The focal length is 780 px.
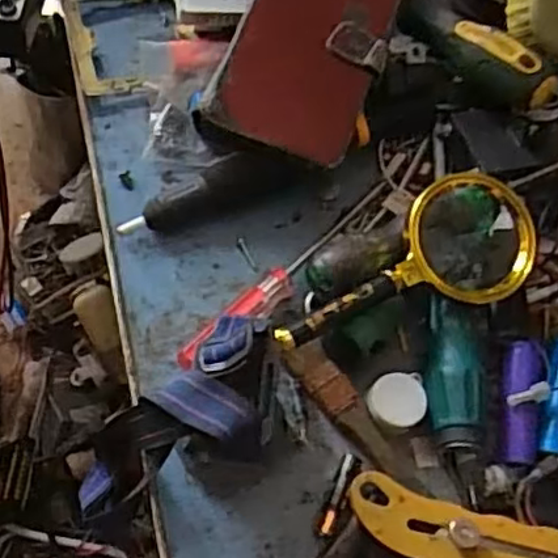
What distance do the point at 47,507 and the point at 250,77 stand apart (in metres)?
0.543

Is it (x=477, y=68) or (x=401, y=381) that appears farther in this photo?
(x=477, y=68)

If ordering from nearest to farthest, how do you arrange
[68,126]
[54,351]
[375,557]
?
[375,557] < [54,351] < [68,126]

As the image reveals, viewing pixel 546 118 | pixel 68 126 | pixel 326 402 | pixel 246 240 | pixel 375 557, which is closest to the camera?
pixel 375 557

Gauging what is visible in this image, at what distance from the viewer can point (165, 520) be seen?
1.244 feet

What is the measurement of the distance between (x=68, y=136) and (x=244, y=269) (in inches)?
24.60

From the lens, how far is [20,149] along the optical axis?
39.97 inches

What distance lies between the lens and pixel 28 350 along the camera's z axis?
87.1cm

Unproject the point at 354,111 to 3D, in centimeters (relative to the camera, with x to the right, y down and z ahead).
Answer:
(4.1, -9.4, 45.8)

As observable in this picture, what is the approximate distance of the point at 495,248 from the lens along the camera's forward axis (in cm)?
48.7

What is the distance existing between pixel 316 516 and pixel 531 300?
179 millimetres

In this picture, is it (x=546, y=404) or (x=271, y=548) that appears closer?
(x=271, y=548)

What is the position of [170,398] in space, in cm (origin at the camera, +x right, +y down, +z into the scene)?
(-4.5, 5.0, 31.8)

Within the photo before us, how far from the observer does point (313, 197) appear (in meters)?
0.468

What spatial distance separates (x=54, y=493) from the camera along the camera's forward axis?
0.797 m

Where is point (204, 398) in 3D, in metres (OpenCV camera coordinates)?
(-0.030, 0.049, 0.316)

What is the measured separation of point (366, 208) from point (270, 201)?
55 mm

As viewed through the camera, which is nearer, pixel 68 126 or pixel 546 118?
pixel 546 118

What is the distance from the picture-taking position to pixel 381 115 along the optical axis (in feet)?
1.648

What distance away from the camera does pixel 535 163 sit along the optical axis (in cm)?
48.1

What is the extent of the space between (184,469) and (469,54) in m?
0.296

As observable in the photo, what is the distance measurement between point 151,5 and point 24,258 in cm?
40.0

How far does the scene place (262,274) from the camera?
444mm
